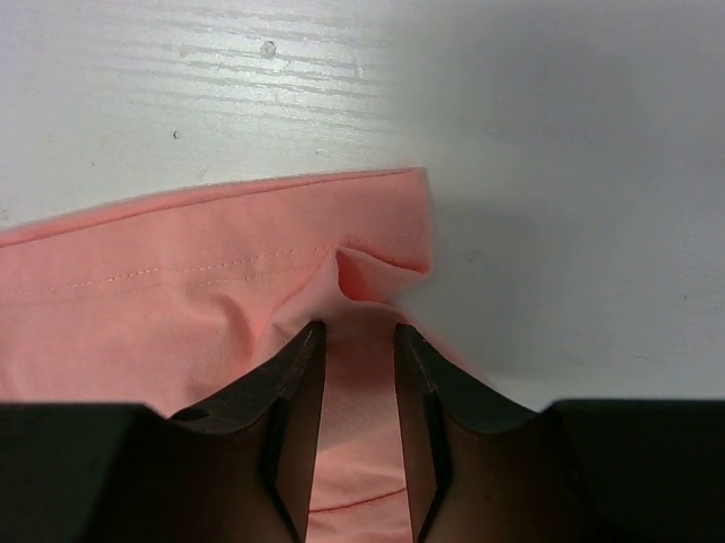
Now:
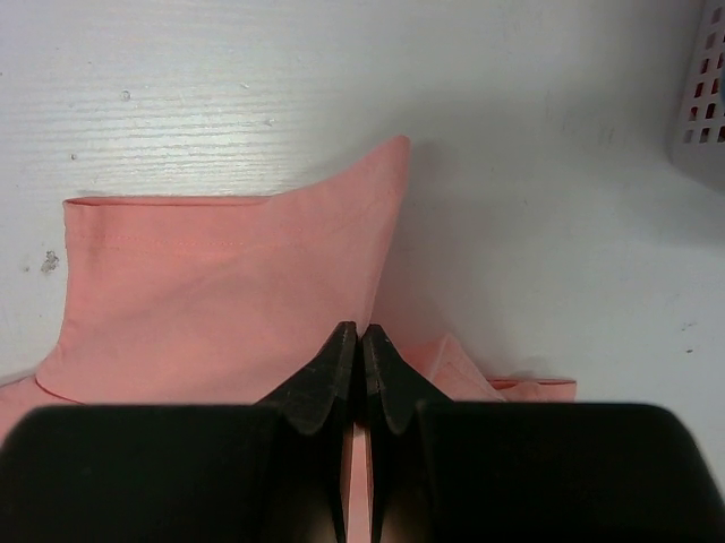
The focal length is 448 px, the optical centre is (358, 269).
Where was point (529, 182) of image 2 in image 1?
out of view
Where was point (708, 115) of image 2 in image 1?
out of view
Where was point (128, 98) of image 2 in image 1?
[272, 55]
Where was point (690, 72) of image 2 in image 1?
out of view
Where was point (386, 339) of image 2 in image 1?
on the gripper
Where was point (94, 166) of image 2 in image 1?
[204, 154]
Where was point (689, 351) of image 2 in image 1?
out of view
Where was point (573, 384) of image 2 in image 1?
out of view
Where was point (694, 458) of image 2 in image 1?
on the gripper
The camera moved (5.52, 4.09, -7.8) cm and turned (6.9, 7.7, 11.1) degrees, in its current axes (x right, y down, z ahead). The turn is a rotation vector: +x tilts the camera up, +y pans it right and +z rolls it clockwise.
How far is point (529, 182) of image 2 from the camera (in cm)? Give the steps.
In image 1: out of view, so can't triangulate
Depth ~ 23.1 cm
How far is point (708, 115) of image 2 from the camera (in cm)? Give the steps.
In image 1: out of view, so can't triangulate
Depth ~ 20.2 cm
